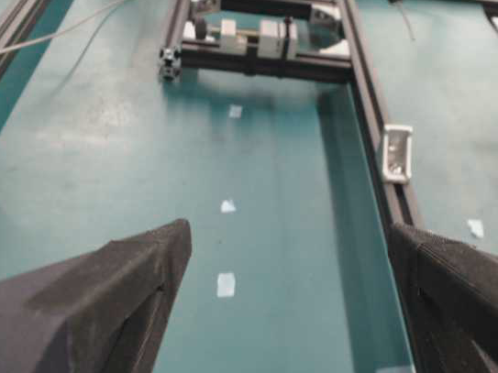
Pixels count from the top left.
The fitting @ (397, 153) has a width of 2.0cm.
In real life, the fitting @ (397, 153) is about 3.9cm long.
The distance from the camera to the fitting @ (397, 153) is 39.9cm.
